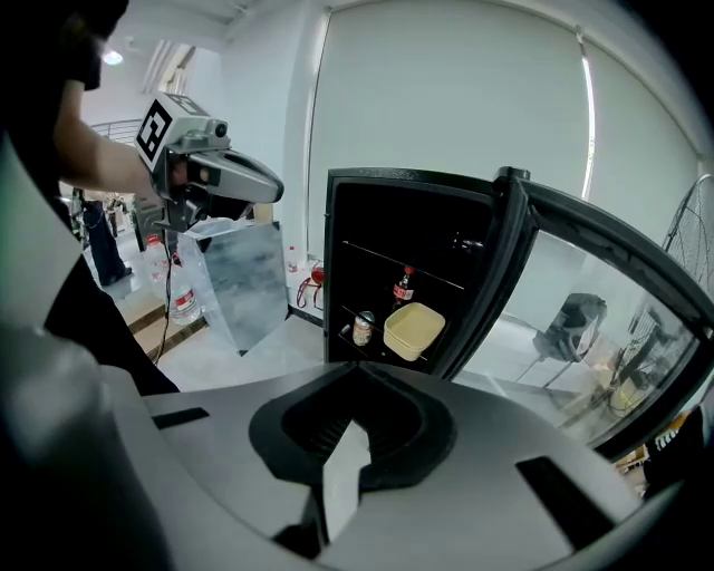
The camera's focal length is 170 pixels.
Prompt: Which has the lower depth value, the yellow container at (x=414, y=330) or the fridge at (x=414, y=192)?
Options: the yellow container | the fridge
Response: the fridge

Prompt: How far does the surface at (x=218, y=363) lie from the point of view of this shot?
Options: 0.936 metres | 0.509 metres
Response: 0.936 metres

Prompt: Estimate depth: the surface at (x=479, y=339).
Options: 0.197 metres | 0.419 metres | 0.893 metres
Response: 0.197 metres

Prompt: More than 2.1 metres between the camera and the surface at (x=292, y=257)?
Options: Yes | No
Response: No

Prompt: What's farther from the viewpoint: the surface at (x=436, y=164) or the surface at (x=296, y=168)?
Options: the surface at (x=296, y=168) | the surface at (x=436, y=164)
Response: the surface at (x=296, y=168)

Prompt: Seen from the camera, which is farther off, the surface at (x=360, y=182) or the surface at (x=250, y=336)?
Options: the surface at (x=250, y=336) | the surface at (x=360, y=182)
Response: the surface at (x=250, y=336)

